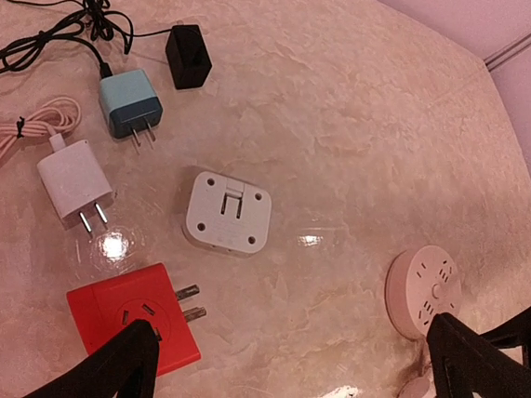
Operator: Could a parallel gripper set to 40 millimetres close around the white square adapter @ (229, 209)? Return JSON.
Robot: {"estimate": false}
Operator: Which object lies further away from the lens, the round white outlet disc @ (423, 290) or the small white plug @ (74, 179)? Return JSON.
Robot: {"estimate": "round white outlet disc"}
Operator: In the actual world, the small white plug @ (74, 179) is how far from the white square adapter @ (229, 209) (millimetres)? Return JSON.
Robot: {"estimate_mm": 115}
